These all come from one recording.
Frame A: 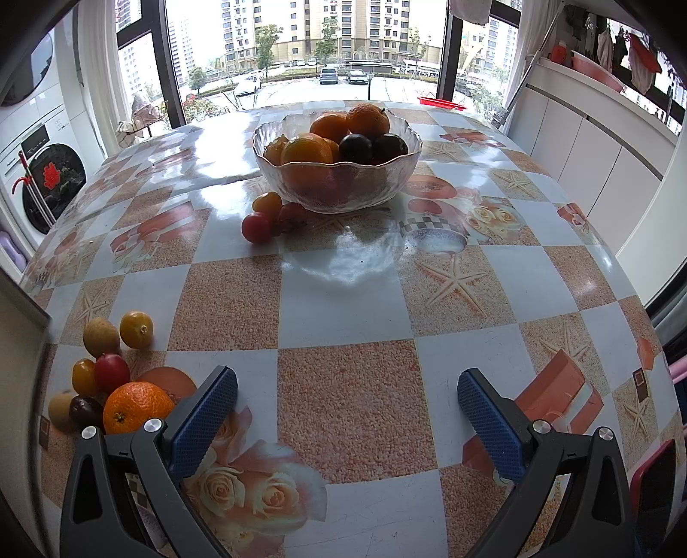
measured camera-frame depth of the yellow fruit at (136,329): 10.7 centimeters
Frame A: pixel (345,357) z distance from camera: 11.8 centimeters
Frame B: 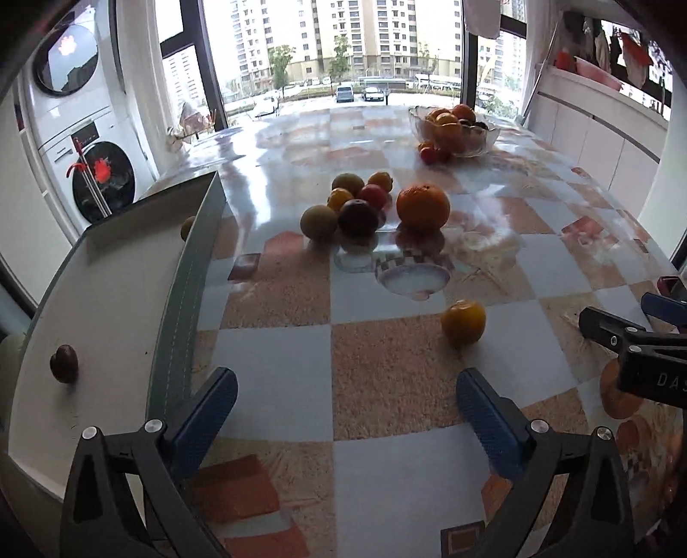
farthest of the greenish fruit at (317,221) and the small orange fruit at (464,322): The greenish fruit
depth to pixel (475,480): 8.2 centimeters
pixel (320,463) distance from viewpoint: 9.5 centimeters
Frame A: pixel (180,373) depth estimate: 10.8 centimeters
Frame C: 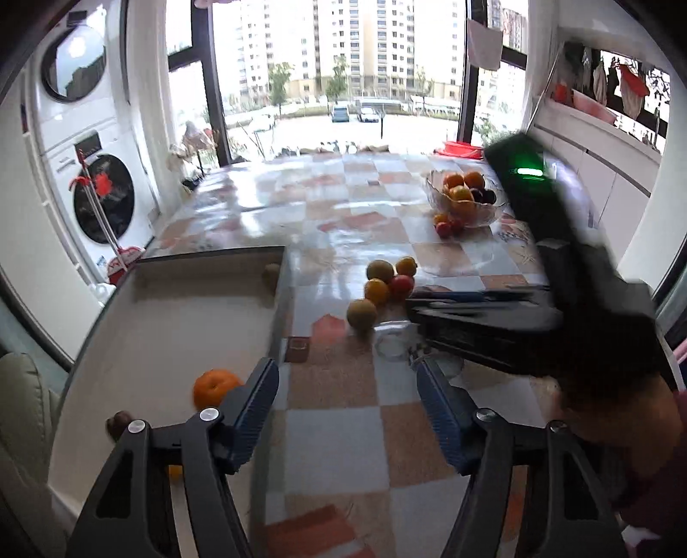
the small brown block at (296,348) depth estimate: 21.4 centimeters
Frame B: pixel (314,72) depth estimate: 227.3 centimeters
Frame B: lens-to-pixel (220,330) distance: 14.4 centimeters
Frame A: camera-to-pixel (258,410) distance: 10.2 centimeters
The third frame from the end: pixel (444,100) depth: 122.0 centimeters
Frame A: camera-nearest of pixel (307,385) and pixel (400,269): Pixel (307,385)
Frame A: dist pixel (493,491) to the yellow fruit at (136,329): 19.0 centimeters
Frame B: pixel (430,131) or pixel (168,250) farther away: Pixel (430,131)
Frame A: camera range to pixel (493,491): 7.8 centimeters
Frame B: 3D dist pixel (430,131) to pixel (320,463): 34.2 centimeters
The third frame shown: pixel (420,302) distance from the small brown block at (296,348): 10.6 centimeters
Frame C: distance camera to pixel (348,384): 19.0 centimeters
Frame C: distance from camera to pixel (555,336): 7.9 centimeters
